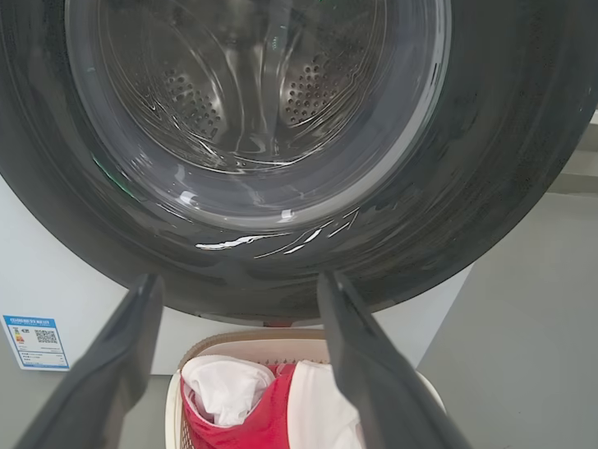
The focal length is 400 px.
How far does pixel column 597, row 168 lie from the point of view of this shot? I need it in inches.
I'd estimate 55.7 inches.
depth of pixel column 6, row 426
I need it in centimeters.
Maybe 44.1 centimeters.
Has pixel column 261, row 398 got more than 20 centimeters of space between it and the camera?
Yes.
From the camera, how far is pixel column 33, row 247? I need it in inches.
Close to 15.6 inches.
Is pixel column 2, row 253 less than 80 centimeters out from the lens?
Yes.
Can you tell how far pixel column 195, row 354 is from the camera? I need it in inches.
The depth is 18.4 inches.
